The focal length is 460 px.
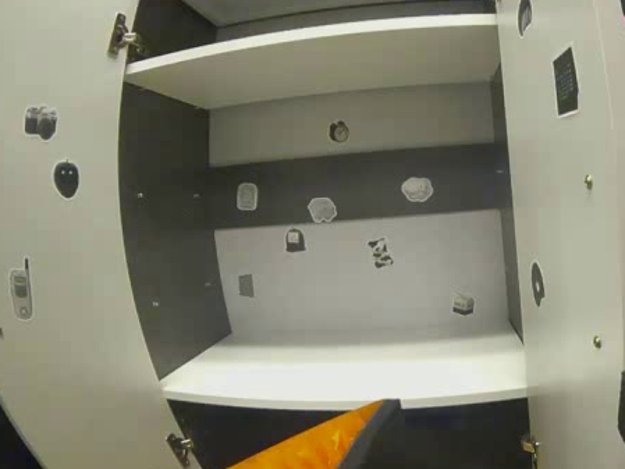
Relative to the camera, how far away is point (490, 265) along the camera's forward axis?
0.705 m

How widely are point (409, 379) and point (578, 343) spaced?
0.336 m

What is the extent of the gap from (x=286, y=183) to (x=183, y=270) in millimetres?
245

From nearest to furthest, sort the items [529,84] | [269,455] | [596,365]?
1. [269,455]
2. [596,365]
3. [529,84]

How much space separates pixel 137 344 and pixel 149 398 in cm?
8.4

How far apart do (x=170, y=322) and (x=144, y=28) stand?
1.523 feet

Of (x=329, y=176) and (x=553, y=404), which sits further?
(x=329, y=176)

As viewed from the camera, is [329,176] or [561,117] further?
[329,176]

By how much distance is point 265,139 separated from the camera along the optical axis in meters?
0.777

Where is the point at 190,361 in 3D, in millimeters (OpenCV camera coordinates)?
(-213, 223, 682)

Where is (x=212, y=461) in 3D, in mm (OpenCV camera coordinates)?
(-207, 410, 648)

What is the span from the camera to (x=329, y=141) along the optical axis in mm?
750

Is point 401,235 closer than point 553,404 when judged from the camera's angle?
No

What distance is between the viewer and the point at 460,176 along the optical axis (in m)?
0.700

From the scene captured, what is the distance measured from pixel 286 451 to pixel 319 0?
72.0 centimetres

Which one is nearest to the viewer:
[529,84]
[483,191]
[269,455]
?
[269,455]

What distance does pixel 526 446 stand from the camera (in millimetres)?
450

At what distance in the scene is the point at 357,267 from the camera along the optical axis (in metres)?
0.765

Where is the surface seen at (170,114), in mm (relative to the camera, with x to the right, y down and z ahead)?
(-240, -200, 668)

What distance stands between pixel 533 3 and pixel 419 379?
49.5cm

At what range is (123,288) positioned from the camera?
1.779ft

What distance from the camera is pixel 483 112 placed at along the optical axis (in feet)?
2.218

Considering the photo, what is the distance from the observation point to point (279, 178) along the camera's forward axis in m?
0.779
